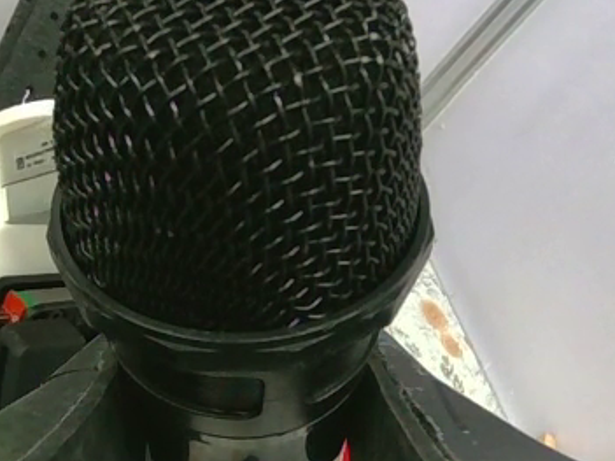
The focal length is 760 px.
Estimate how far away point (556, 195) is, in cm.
80.3
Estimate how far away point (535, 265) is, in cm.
80.9
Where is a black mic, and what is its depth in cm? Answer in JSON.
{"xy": [244, 226], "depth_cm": 7.9}
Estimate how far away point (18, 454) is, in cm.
8.1
